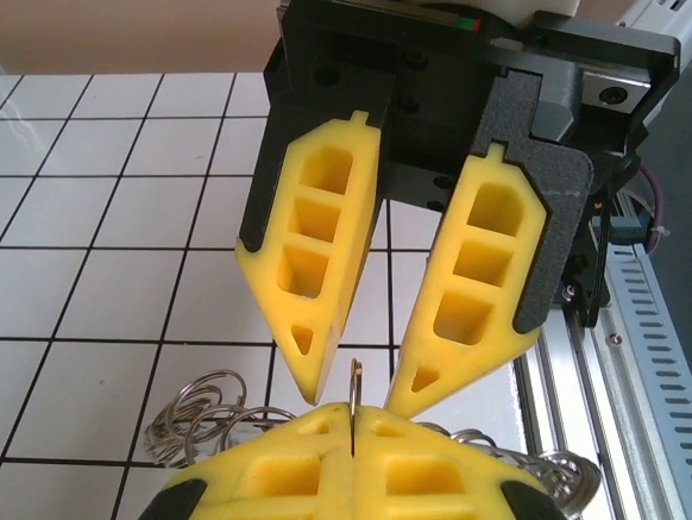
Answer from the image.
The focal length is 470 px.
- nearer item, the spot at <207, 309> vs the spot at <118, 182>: the spot at <207, 309>
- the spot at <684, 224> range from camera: 459 millimeters
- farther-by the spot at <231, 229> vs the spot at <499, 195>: 374 millimeters
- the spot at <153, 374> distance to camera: 392 millimeters
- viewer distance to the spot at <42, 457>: 356 millimeters
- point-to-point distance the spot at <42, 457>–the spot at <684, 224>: 604 millimeters
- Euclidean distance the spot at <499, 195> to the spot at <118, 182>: 513 millimeters
